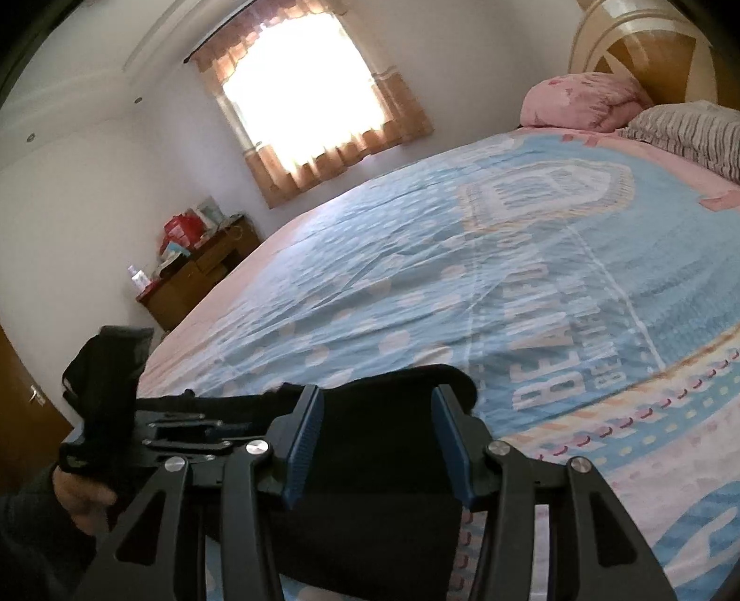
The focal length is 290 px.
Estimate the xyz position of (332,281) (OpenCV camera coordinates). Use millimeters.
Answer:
(-58, -30, 448)

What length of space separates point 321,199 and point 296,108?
841 millimetres

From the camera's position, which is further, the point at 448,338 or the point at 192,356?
the point at 192,356

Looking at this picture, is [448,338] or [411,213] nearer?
[448,338]

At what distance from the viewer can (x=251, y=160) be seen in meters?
2.183

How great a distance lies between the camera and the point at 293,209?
2.410m

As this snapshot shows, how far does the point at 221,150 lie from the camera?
86.38 inches

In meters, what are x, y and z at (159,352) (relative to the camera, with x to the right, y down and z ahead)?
(-0.654, 0.149, 0.711)

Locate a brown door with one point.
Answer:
(19, 417)

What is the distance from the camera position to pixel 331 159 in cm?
211.4

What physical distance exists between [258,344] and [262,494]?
363 millimetres

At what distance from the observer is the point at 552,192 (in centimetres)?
35.7

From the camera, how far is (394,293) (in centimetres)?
32.4

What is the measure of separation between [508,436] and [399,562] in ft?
0.290

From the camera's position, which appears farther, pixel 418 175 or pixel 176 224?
pixel 176 224

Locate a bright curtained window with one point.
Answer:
[302, 88]

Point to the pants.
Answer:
[372,469]

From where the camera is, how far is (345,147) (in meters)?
2.042

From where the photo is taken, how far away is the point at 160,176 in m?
2.161

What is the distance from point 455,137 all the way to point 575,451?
225.3 centimetres

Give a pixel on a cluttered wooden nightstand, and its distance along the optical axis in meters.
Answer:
[198, 275], 2.052 meters
